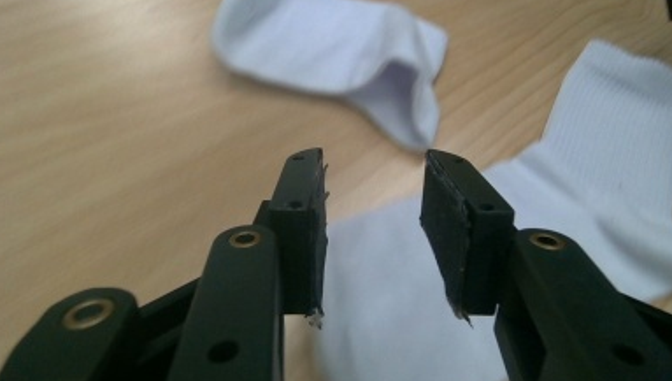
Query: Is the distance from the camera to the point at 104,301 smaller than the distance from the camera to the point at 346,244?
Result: yes
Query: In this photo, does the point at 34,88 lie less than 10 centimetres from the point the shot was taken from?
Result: no
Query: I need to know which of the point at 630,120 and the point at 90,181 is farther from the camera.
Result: the point at 630,120
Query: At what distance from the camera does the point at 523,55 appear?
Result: roughly 24.1 centimetres
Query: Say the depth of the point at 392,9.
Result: roughly 23.3 centimetres
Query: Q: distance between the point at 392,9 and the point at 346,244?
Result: roughly 15.3 centimetres
